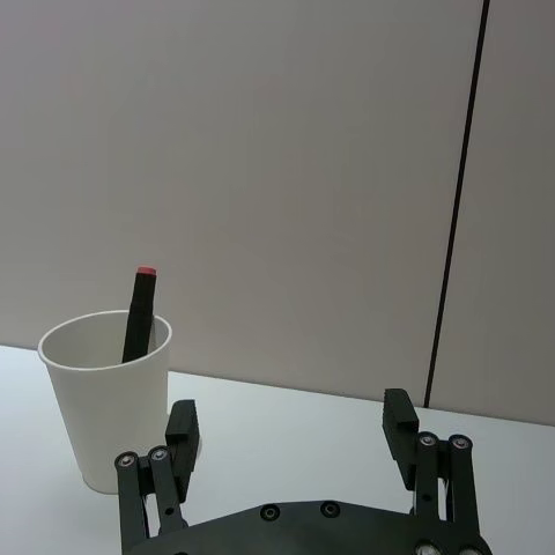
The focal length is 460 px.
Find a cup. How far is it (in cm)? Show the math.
Location: (109, 405)
Edge pixels: (62, 417), (167, 380)
Span in pixels = √((167 − 62)² + (417 − 380)²) = 111 px
True span ≈ 7.4 cm
Distance from the camera = focal length × true span / span in pixels = 460 × 7.4 / 111 = 30.7 cm
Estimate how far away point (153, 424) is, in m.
0.317
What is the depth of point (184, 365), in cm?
49.3
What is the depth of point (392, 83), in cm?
35.0
